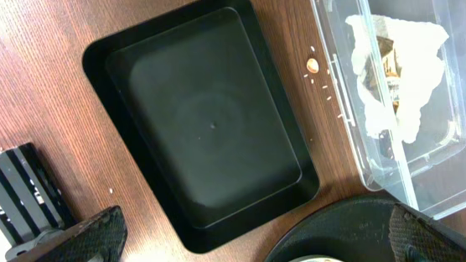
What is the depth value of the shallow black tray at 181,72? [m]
0.328
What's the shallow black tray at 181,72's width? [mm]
199
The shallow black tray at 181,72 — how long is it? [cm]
28.1
